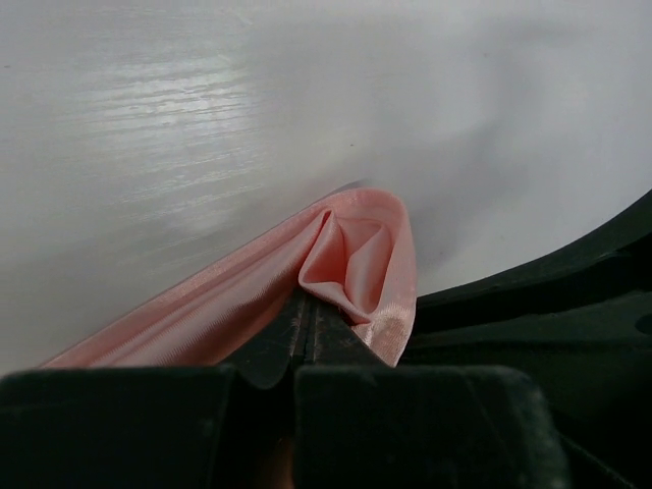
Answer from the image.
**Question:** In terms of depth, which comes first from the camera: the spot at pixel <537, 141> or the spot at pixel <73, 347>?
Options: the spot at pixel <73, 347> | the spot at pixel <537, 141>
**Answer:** the spot at pixel <73, 347>

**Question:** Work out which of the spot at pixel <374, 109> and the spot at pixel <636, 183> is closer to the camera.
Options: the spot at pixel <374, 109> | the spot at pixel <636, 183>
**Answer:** the spot at pixel <374, 109>

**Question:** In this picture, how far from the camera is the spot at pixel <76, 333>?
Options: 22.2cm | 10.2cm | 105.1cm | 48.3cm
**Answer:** 10.2cm

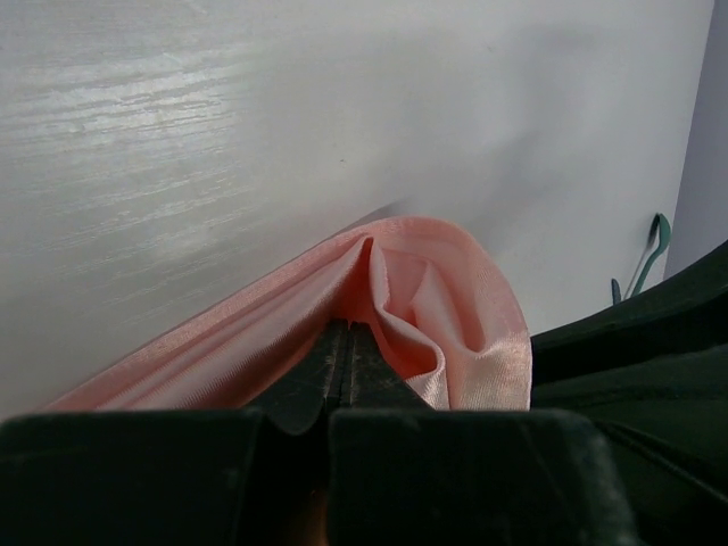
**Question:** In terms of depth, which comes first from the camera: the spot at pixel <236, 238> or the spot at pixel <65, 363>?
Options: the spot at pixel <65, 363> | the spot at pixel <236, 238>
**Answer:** the spot at pixel <65, 363>

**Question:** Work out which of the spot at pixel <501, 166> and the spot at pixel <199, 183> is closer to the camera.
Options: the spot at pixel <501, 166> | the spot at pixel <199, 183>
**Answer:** the spot at pixel <199, 183>

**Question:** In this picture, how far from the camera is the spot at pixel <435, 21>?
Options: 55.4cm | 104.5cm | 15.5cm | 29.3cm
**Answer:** 15.5cm

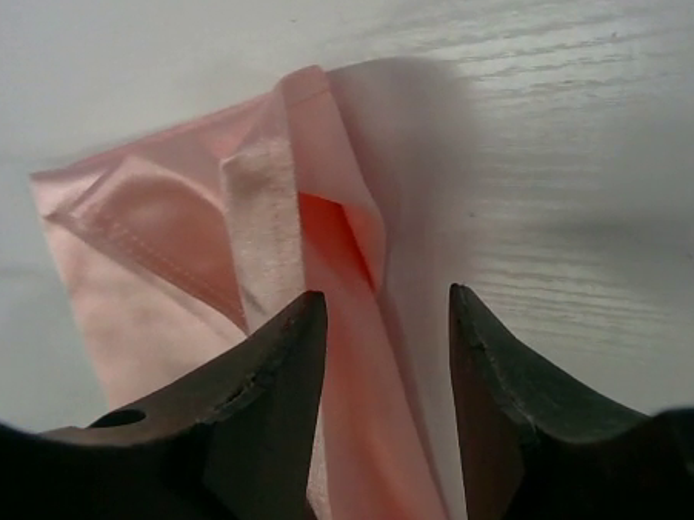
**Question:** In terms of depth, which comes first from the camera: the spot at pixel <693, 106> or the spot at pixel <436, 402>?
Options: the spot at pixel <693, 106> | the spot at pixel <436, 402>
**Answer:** the spot at pixel <693, 106>

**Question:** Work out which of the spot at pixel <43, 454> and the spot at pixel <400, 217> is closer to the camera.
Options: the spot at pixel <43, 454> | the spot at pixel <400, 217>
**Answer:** the spot at pixel <43, 454>

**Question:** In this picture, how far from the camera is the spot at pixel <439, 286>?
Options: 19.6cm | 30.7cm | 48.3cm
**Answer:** 19.6cm

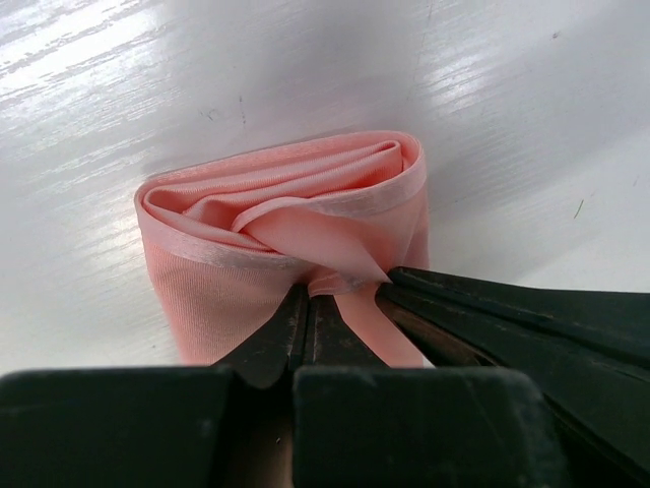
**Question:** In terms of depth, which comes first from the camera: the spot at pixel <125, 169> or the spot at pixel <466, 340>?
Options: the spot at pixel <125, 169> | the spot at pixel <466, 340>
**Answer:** the spot at pixel <466, 340>

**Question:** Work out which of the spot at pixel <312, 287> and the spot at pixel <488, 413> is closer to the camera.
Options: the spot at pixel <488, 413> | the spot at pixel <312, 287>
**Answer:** the spot at pixel <488, 413>

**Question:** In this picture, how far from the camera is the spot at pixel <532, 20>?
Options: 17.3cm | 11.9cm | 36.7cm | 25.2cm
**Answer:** 11.9cm

